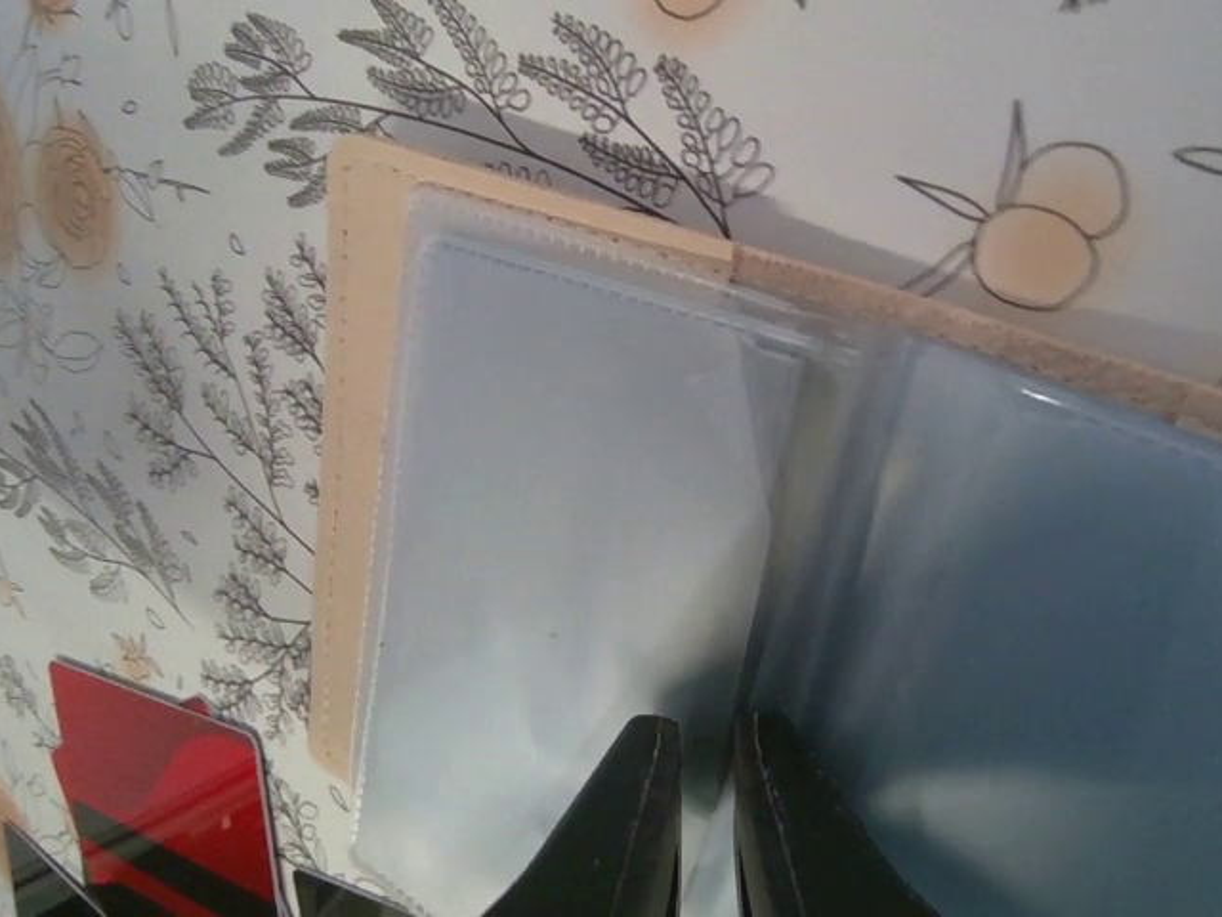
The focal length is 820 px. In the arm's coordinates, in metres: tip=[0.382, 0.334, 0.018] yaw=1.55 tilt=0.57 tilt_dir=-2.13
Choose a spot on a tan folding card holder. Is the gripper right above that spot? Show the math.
Tan folding card holder: pixel (375, 170)
Where the gripper would land: (721, 755)
Error right in the image ≈ -0.057 m
Error up in the image ≈ 0.072 m
Image right, in the arm's axes = (cos(yaw), sin(yaw)) = (cos(1.55), sin(1.55)) = (0.021, 1.000)
Image up, in the arm's axes = (-sin(yaw), cos(yaw)) = (-1.000, 0.021)
Move = error right * image right + error up * image up = -0.057 * (0.021, 1.000) + 0.072 * (-1.000, 0.021) = (-0.073, -0.055) m
New position = tip + move = (0.382, 0.334) + (-0.073, -0.055) = (0.309, 0.279) m
Distance to move = sqrt((-0.073)^2 + (-0.055)^2) = 0.091 m
Lined up (within 0.02 m)? 0.091 >= 0.02, so no
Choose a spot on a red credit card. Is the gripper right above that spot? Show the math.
Red credit card: pixel (161, 774)
Where the gripper would land: (721, 755)
Error right in the image ≈ -0.144 m
Error up in the image ≈ -0.045 m
Image right, in the arm's axes = (cos(yaw), sin(yaw)) = (cos(1.55), sin(1.55)) = (0.021, 1.000)
Image up, in the arm's axes = (-sin(yaw), cos(yaw)) = (-1.000, 0.021)
Move = error right * image right + error up * image up = -0.144 * (0.021, 1.000) + (-0.045) * (-1.000, 0.021) = (0.042, -0.145) m
New position = tip + move = (0.382, 0.334) + (0.042, -0.145) = (0.424, 0.189) m
Distance to move = sqrt(0.042^2 + (-0.145)^2) = 0.151 m
Lined up (within 0.02 m)? 0.151 >= 0.02, so no
